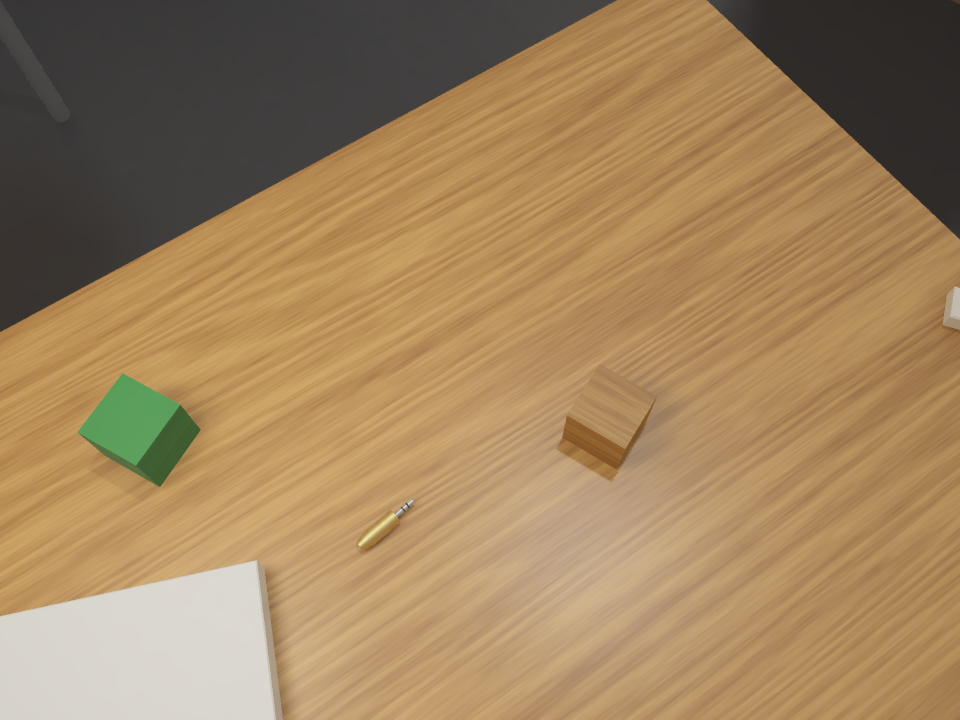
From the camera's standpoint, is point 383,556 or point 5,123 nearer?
point 383,556

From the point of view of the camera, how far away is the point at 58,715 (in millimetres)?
486

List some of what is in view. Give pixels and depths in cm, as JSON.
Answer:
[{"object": "block", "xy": [608, 416], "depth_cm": 53.4}]

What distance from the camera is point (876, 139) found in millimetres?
1502

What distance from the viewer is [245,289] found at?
615 mm

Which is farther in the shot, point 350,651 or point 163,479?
point 163,479

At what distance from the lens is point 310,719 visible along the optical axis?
503 millimetres

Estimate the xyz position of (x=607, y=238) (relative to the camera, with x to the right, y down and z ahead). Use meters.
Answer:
(0.087, -0.083, 0.629)

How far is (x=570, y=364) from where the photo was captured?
590 millimetres

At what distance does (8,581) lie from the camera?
53.6 centimetres

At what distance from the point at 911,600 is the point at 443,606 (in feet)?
0.875

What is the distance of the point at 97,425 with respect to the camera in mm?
531

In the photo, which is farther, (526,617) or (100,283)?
(100,283)

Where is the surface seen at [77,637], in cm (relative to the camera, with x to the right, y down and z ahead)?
(-21.9, 15.1, 50.3)

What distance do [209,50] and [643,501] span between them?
4.383 feet

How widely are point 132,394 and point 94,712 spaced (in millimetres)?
173

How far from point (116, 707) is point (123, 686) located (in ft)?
0.035

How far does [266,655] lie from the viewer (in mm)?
498
